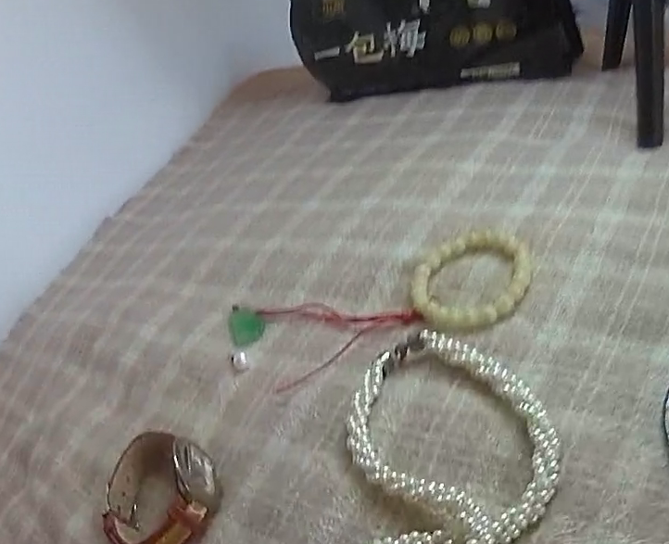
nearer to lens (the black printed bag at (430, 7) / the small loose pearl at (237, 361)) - the small loose pearl
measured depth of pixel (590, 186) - 27 cm
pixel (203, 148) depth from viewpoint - 59 cm
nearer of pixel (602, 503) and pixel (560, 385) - pixel (602, 503)
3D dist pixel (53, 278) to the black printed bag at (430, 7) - 42 cm
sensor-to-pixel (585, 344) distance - 20 cm
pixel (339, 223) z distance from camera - 34 cm
